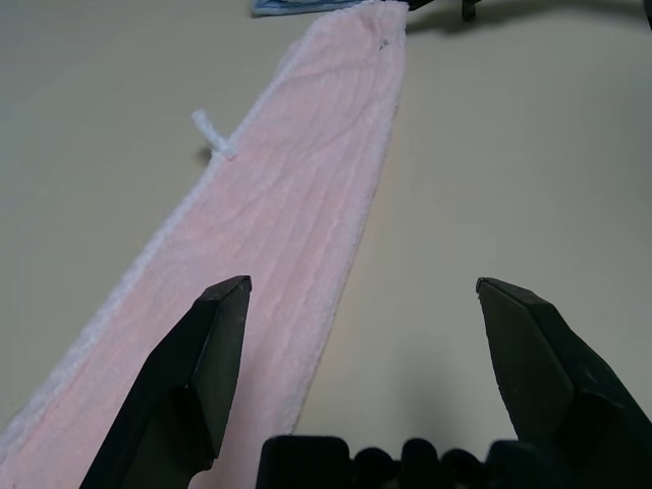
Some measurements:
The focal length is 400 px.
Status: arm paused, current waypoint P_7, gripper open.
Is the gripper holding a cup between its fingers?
No, it isn't
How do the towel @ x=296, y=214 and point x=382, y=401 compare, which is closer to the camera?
Point x=382, y=401
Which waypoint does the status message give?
P_7
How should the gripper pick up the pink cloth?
Pinch it gently by an edge
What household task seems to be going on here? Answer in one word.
Folding
